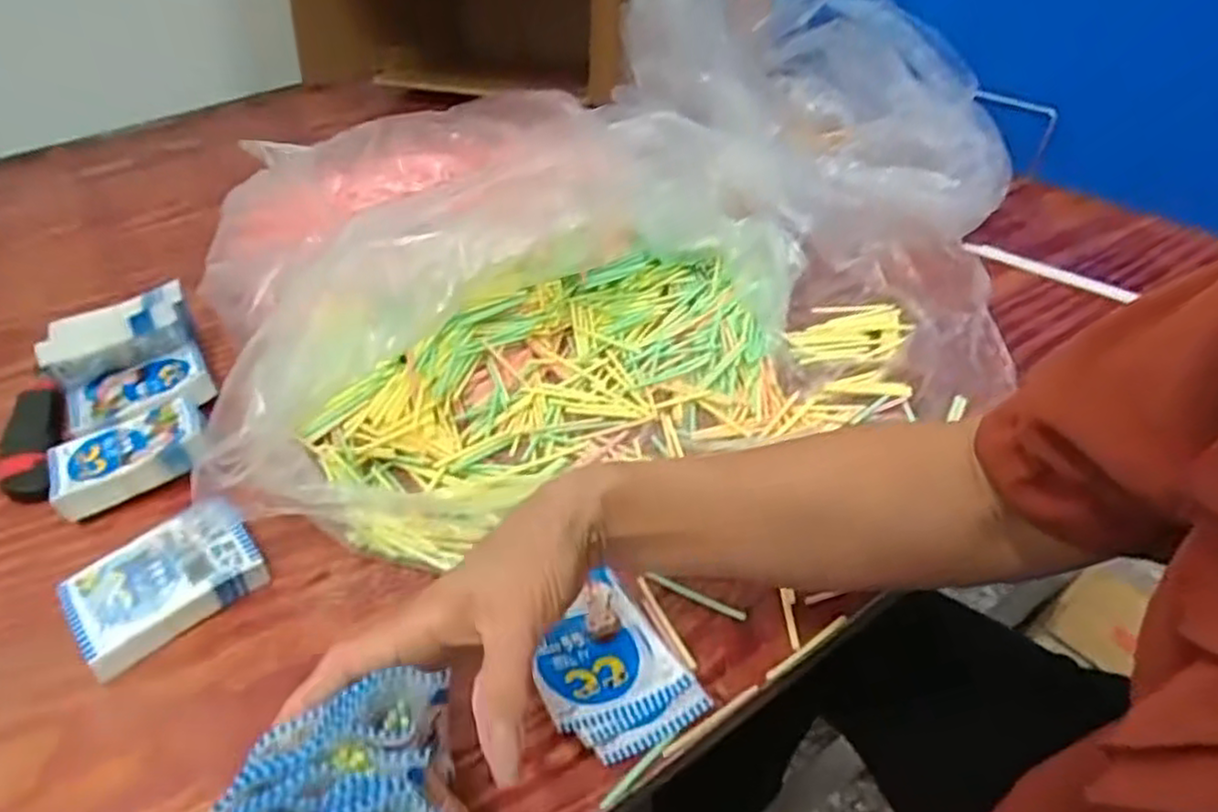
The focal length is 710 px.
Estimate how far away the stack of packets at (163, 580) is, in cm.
43.6
